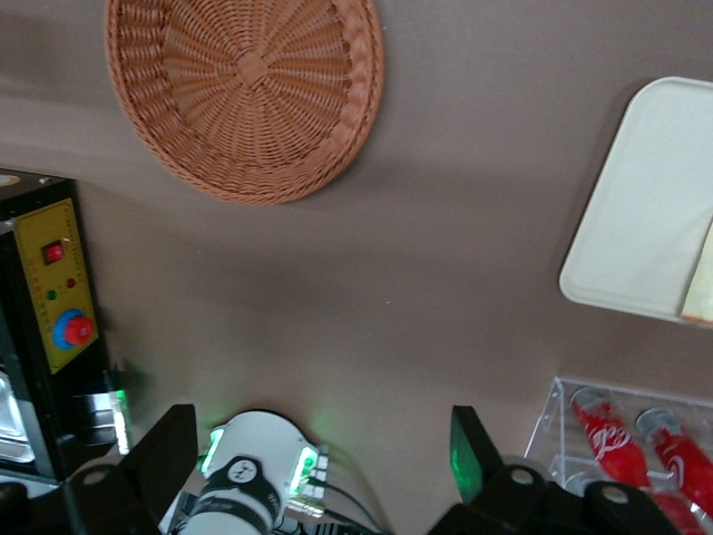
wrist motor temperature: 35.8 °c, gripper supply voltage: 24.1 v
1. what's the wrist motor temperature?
the wrist motor is at 35.8 °c.
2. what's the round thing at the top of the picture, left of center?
a woven wicker basket
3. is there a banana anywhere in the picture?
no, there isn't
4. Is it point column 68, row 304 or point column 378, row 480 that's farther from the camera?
Point column 378, row 480
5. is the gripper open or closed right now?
the gripper is open.
